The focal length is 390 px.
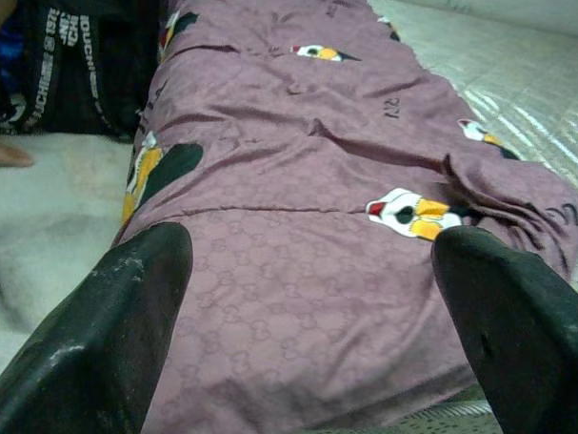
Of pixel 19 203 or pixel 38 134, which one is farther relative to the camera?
pixel 38 134

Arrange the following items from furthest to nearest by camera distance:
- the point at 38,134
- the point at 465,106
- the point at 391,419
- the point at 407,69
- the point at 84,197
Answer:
1. the point at 38,134
2. the point at 84,197
3. the point at 407,69
4. the point at 465,106
5. the point at 391,419

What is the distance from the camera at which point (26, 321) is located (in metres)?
0.707

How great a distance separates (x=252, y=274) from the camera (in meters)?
0.308

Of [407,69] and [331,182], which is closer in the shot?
[331,182]

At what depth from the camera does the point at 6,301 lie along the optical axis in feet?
2.385

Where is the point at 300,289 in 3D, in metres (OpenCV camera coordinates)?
(0.009, 0.057, 0.302)

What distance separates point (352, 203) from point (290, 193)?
0.211 ft

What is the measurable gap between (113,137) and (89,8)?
13.17 inches

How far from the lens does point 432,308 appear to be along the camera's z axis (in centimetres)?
28.8

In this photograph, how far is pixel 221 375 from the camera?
0.253 metres

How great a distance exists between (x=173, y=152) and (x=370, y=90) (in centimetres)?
34.9

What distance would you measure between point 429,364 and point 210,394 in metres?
0.153

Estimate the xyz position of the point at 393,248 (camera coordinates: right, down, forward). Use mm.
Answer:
(96, 29, 354)

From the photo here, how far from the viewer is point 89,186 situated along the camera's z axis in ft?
3.183

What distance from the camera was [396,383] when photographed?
267 millimetres

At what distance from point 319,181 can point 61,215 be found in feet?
2.394

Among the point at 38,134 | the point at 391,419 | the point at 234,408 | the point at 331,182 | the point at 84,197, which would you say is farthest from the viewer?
the point at 38,134

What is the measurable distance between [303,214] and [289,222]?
21mm

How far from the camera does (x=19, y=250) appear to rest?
0.811m

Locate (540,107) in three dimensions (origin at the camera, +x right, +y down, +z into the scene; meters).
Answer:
(0.544, -0.237, 0.836)

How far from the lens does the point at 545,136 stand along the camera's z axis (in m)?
0.717

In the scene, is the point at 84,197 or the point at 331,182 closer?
the point at 331,182
